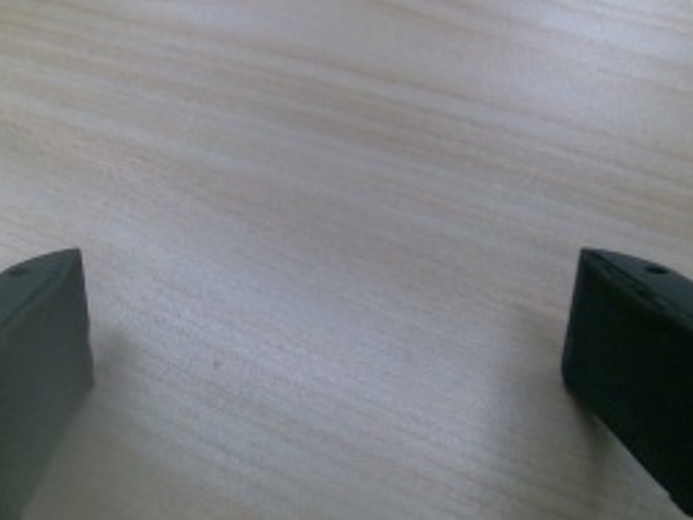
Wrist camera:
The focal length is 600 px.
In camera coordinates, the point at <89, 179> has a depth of 115 mm.
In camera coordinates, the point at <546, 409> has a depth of 104 mm.
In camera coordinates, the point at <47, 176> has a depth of 115 mm.
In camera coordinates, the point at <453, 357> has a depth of 107 mm.
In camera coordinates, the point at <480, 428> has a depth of 101 mm.
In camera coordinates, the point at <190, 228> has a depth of 113 mm.
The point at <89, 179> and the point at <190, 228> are 24 mm apart.
